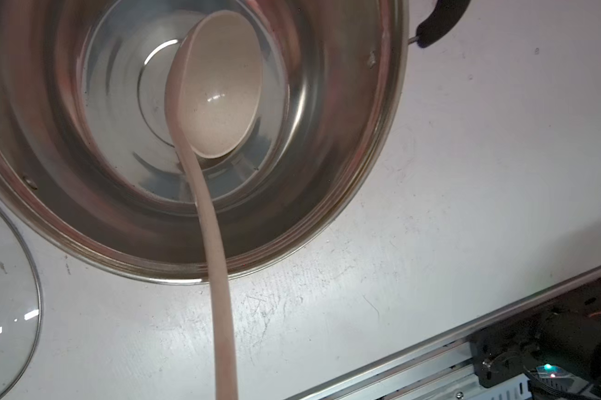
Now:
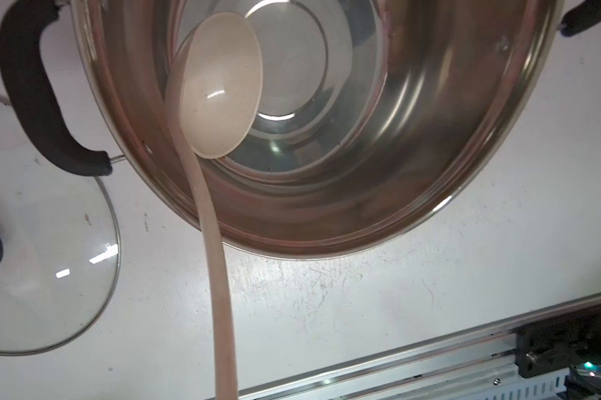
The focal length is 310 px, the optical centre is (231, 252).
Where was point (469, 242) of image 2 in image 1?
[402, 253]
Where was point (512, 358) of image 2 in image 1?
[470, 368]
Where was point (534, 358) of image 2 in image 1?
[490, 365]
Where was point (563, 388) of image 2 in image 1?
[528, 394]
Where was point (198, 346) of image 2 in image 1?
[138, 394]
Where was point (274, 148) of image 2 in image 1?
hidden
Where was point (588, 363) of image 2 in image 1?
[547, 365]
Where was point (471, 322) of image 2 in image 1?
[422, 335]
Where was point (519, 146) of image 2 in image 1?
[430, 157]
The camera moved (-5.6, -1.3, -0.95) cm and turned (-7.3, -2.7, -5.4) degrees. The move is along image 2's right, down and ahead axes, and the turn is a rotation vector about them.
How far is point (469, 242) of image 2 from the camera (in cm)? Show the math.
Same point in image 1: (402, 253)
Lens distortion: small
Corrected for the turn = (402, 253) rotated by (7.3, 2.7, 5.4) degrees = (423, 230)
Shift in x = 423 - 469 = -46 px
Pixels from centre = 423 - 231 = 192 px
Depth = (focal length · move right - pixels from centre · move ahead) / shift = (310 · (-5.6) - 192 · (-0.95)) / (-46) = (-1736 - (-182.4)) / (-46) = -1553.6 / (-46) = 33.8 cm
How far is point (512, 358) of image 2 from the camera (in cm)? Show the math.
Same point in image 1: (470, 368)
Lens distortion: small, but non-square pixels can throw off triangulation
Depth by eye ≈ 39.3 cm
